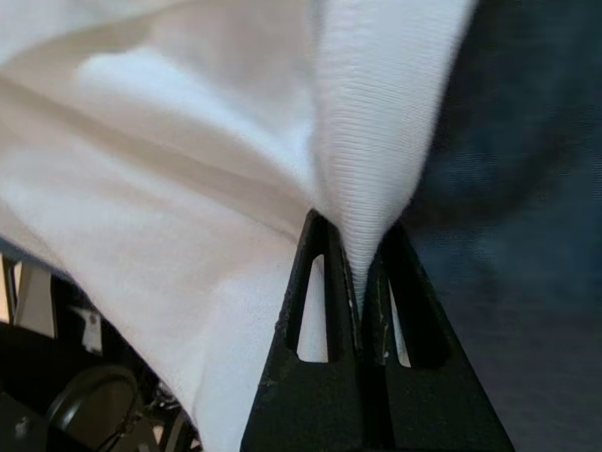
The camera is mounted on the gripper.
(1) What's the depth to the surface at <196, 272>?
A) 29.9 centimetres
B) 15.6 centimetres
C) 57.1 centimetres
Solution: B)
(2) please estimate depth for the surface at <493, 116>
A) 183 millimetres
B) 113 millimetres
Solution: B)
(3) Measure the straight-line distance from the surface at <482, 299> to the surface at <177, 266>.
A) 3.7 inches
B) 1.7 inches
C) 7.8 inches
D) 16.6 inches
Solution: A)
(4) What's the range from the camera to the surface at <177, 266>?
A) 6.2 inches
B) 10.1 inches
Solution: A)
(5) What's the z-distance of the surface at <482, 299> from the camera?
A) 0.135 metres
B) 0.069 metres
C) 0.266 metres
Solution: A)
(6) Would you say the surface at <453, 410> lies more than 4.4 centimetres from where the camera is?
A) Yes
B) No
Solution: A)
